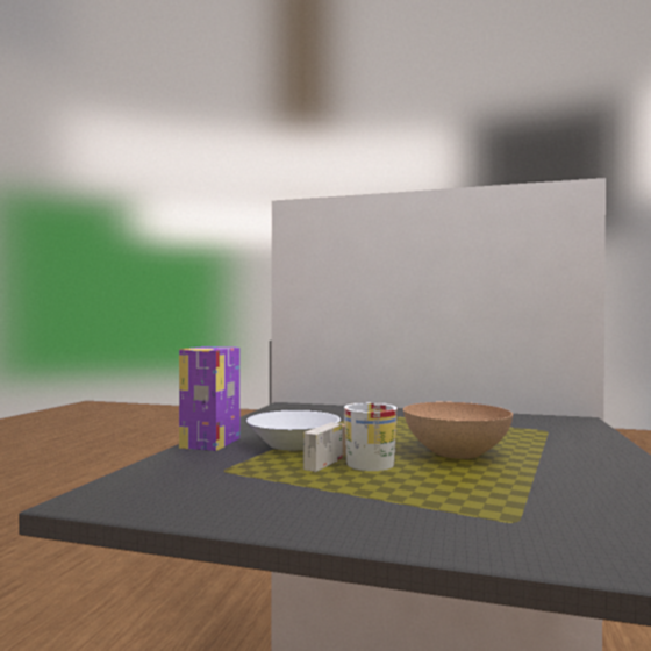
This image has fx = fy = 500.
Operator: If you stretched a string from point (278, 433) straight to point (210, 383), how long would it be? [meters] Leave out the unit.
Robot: 0.154
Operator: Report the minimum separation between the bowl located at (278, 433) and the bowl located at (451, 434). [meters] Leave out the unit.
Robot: 0.122
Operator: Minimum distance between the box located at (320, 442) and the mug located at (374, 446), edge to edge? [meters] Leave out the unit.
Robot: 0.014
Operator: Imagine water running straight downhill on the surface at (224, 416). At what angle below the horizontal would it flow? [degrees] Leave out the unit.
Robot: 90
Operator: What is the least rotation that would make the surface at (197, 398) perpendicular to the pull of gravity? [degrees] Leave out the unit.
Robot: 90
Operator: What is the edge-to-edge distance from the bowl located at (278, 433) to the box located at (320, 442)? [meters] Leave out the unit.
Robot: 0.024
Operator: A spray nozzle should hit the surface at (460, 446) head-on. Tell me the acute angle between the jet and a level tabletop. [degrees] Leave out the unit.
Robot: 43
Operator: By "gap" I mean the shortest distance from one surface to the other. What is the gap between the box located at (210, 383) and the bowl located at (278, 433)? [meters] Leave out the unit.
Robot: 0.030
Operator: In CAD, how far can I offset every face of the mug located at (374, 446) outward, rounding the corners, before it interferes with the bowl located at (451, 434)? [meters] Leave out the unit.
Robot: 0.041
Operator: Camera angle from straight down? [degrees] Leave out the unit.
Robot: 89
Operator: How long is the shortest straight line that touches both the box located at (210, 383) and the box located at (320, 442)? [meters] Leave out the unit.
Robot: 0.199
